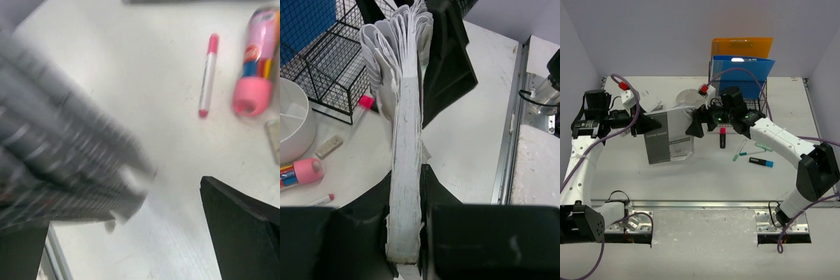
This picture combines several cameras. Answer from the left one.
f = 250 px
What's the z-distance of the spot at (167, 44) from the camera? 40.1 cm
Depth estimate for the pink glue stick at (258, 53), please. 30.9 cm
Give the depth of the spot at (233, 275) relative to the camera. 10.5 cm
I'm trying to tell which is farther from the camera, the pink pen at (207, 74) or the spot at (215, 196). the pink pen at (207, 74)
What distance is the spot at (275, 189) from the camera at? 30.6 cm
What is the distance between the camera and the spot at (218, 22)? 37.9 cm
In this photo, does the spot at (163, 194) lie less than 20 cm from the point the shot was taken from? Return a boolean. false
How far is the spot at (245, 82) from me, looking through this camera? 30.7 cm
